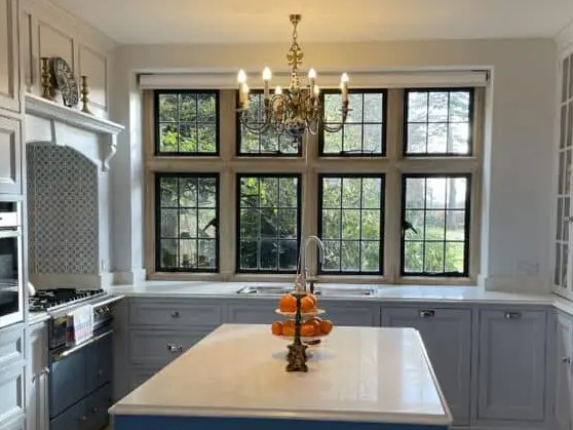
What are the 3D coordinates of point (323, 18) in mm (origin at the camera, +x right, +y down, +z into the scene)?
(241, -1242, 4415)

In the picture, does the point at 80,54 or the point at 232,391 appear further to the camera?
the point at 80,54

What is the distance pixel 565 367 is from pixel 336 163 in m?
2.26

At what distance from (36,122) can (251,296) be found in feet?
5.77

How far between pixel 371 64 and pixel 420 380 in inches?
122

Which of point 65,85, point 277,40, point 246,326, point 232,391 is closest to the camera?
point 232,391

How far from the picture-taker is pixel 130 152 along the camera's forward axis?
204 inches

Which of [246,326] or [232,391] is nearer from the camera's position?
[232,391]

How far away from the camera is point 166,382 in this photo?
2292 millimetres

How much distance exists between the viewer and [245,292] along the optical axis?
4722mm

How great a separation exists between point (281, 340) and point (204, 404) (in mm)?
1089

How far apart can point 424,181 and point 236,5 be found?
2.02 m

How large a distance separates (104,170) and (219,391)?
3.14 meters

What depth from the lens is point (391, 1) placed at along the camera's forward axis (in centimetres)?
404

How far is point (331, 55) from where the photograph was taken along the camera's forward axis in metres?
5.00

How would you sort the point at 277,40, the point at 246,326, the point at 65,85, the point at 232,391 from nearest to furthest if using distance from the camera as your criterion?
1. the point at 232,391
2. the point at 246,326
3. the point at 65,85
4. the point at 277,40

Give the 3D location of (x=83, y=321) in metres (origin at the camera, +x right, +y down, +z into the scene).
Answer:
(-1.24, 0.66, 4.10)

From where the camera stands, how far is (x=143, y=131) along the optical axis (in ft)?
17.9

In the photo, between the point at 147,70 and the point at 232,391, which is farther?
the point at 147,70

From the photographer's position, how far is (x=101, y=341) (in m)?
4.52

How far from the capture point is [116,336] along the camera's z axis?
475cm

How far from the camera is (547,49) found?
4809mm

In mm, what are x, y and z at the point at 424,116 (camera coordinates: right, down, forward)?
(1072, -756, 5283)
